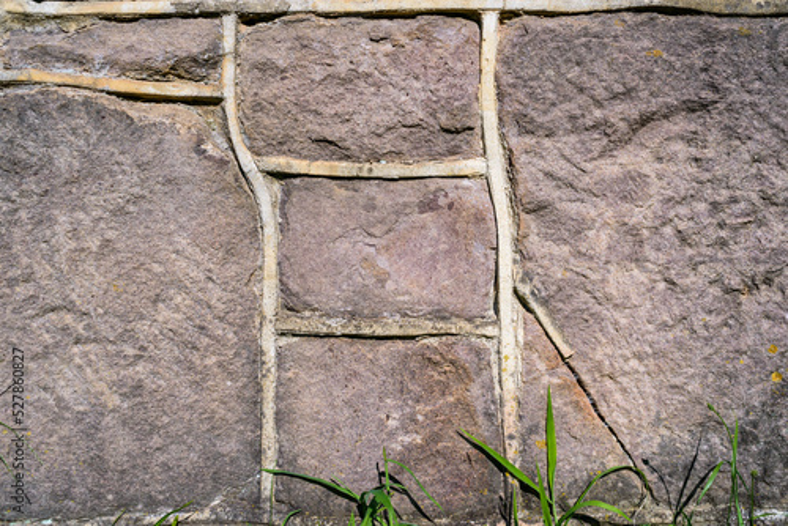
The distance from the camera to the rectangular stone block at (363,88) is 74.0 centimetres.
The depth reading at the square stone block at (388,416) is 74.4 centimetres.
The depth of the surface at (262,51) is 74.3 centimetres.
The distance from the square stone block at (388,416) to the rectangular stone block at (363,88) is 32.1 centimetres.
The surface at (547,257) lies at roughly 73.8 centimetres from the camera.
